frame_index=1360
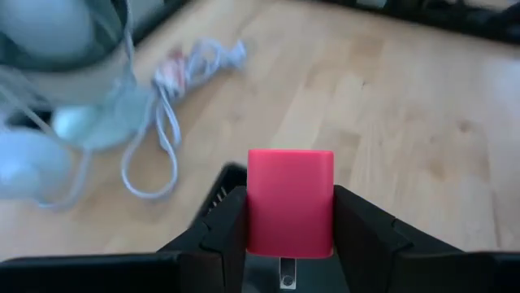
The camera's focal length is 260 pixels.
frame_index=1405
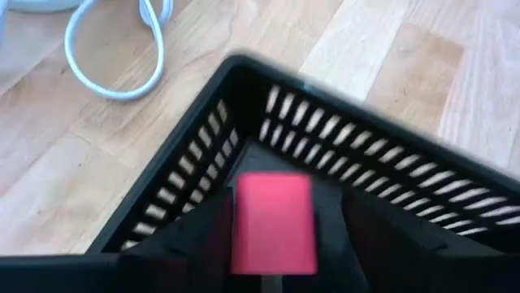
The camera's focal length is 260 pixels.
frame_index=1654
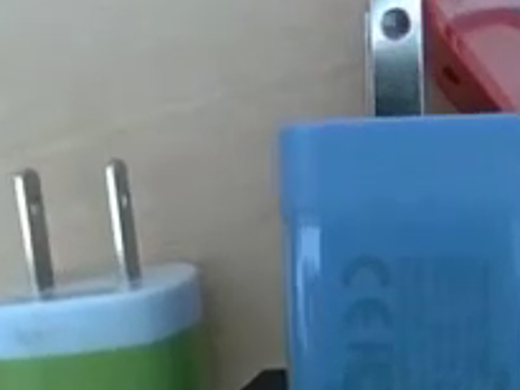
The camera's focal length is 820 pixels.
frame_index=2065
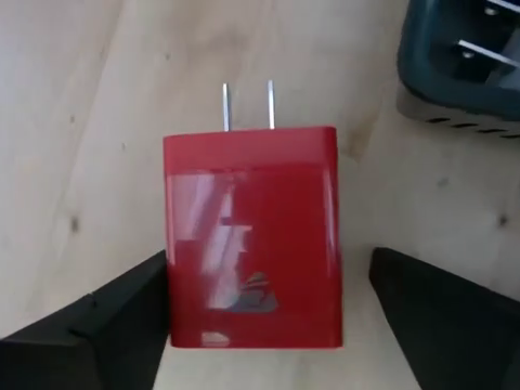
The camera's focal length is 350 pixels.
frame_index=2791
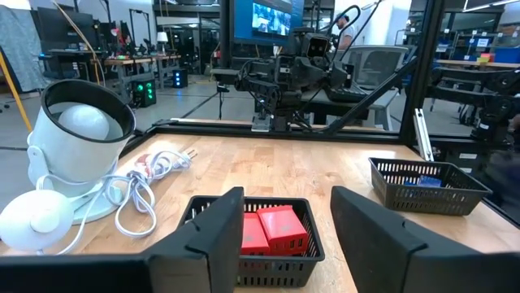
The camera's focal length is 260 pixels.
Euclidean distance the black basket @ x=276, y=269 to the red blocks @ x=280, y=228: 1.7in
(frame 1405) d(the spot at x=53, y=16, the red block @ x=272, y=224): 8.1in
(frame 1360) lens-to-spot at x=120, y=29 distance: 8.3in
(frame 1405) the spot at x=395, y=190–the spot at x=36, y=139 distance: 7.5in
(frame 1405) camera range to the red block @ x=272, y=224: 3.9in
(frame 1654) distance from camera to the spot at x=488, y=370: 3.3in
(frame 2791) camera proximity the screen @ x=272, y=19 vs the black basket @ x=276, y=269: the black basket
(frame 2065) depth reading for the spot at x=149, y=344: 3.2in
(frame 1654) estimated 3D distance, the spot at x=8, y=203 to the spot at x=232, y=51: 1.7in
